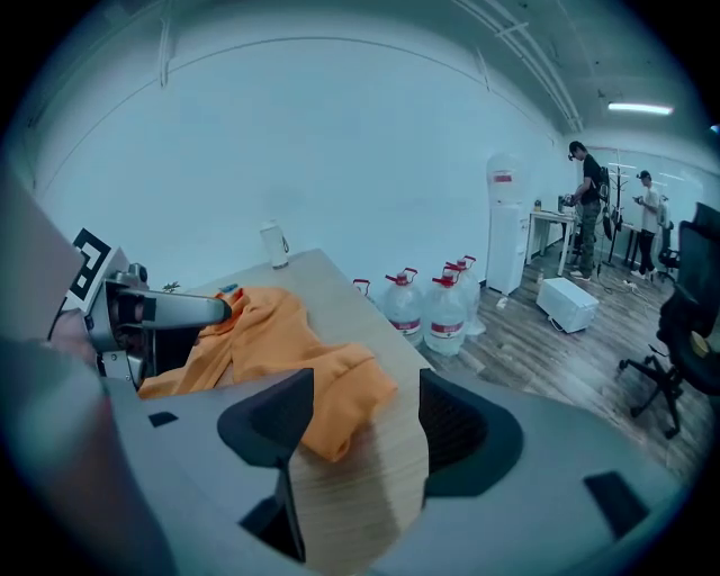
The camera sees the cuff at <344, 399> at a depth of 5 inches.
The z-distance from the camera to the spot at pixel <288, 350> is 8 inches.
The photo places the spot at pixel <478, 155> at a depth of 42 inches.
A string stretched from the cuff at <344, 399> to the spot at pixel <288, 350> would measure 4 inches.
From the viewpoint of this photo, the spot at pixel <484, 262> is 59 inches away.
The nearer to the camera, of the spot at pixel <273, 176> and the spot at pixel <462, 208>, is the spot at pixel <273, 176>.
